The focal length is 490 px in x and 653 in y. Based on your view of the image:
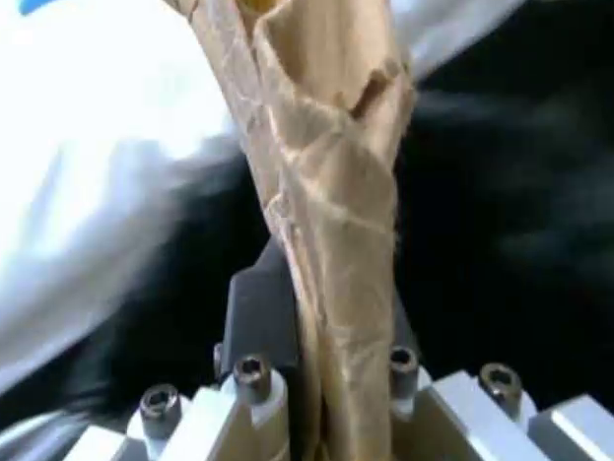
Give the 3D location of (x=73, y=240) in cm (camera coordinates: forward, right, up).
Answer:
(49.1, -24.4, -0.8)

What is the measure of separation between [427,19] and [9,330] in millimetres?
556

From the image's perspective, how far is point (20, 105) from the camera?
46.5 centimetres

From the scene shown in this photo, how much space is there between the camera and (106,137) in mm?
492

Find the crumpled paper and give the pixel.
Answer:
[323, 151]

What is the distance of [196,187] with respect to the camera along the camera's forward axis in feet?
1.784

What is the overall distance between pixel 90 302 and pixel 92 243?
0.056m

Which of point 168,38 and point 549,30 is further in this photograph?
point 549,30

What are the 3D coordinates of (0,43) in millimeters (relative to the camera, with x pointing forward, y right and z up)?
(469, -314, 144)

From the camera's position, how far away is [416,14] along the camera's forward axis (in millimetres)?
614

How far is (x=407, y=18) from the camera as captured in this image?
608mm

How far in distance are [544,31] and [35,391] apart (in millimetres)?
815

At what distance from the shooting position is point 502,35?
0.745 m

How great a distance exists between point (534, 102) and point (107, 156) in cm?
66.2

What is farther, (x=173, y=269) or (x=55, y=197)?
(x=173, y=269)

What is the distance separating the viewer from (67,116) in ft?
1.571

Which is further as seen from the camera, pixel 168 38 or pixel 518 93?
pixel 518 93

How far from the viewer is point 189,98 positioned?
1.717ft
